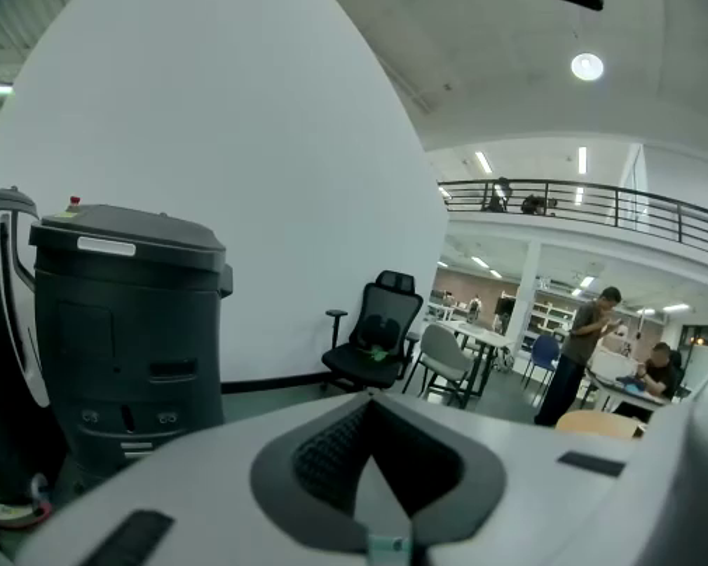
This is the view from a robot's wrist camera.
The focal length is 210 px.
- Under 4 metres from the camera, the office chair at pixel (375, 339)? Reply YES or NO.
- YES.
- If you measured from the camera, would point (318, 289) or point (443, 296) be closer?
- Point (318, 289).
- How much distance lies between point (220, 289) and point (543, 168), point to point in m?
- 5.04 metres.
